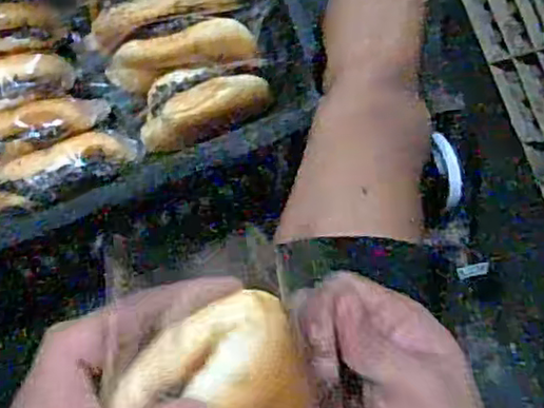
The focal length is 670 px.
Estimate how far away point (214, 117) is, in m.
0.633
